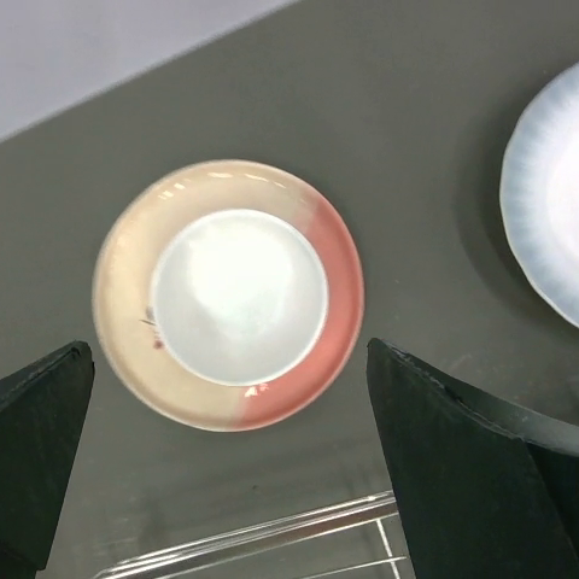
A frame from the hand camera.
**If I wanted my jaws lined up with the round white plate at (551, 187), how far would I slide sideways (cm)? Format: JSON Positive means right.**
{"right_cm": 22.0}

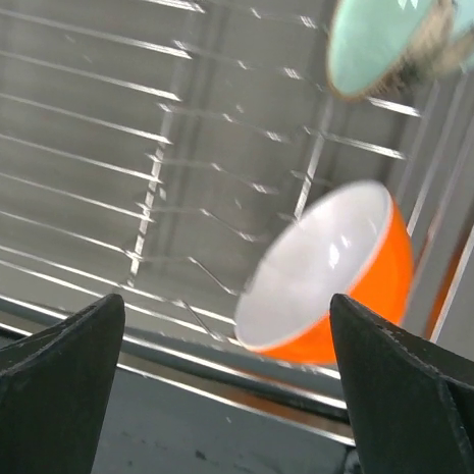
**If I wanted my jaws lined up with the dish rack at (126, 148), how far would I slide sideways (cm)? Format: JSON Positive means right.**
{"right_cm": -8.4}

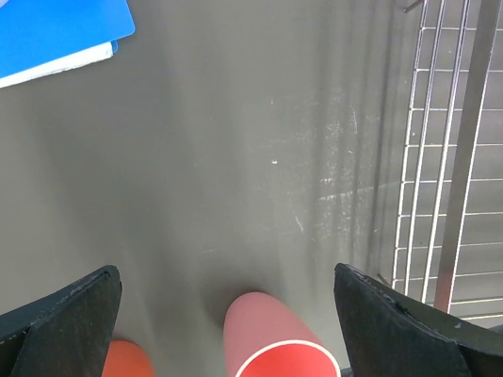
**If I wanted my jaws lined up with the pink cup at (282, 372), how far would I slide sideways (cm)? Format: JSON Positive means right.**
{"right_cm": 4.7}

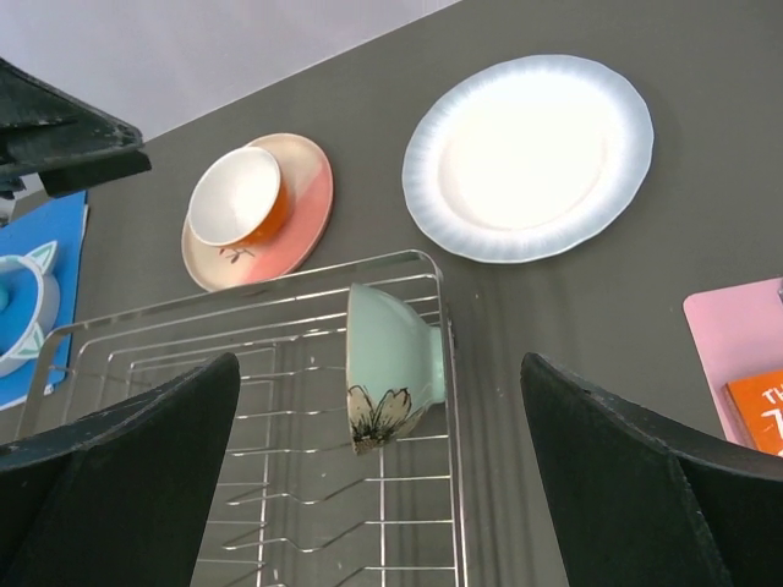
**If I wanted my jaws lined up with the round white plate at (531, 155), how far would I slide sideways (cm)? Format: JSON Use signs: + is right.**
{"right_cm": 13.0}

